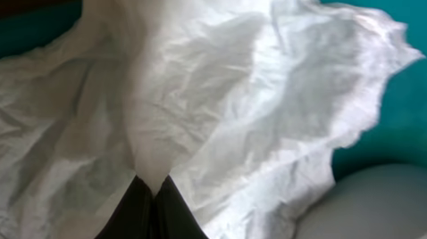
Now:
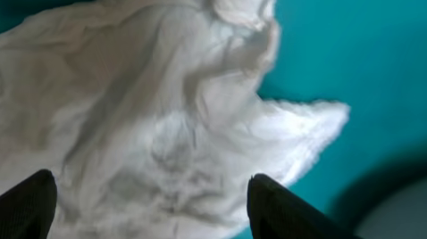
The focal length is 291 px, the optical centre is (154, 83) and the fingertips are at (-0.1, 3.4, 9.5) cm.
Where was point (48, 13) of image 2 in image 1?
out of view
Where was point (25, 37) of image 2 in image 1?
out of view
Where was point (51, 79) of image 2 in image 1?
out of view
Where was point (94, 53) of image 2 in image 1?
[25, 103]
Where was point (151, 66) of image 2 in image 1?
[79, 115]
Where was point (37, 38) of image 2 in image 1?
out of view
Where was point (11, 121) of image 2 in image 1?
out of view
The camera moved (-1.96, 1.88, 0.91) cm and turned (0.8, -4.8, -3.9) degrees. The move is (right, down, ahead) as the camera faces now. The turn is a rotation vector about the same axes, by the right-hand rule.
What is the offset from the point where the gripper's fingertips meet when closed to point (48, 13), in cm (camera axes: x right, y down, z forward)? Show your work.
Same point in image 1: out of view, so can't triangulate
Depth by eye ≈ 10.8 cm
Right of the camera = (x − centre x) × depth ÷ focal length = (48 − 154) × 10.8 ÷ 291 = -3.9 cm
Down from the camera = (y − centre y) × depth ÷ focal length = (13 − 83) × 10.8 ÷ 291 = -2.6 cm
From the fingertips = (right, down, depth) − fingertips = (-3.9, -2.6, 10.8) − (-0.1, 3.4, 9.5) = (-3.8, -6.0, 1.3) cm
Would closing now pinch that exact spot? no
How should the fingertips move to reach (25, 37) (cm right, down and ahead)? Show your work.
Same point in image 1: out of view, so can't triangulate
Depth by eye ≈ 11.0 cm
Right of the camera = (x − centre x) × depth ÷ focal length = (25 − 154) × 11.0 ÷ 291 = -4.9 cm
Down from the camera = (y − centre y) × depth ÷ focal length = (37 − 83) × 11.0 ÷ 291 = -1.7 cm
From the fingertips = (right, down, depth) − fingertips = (-4.9, -1.7, 11.0) − (-0.1, 3.4, 9.5) = (-4.8, -5.1, 1.5) cm
Would closing now pinch that exact spot? no
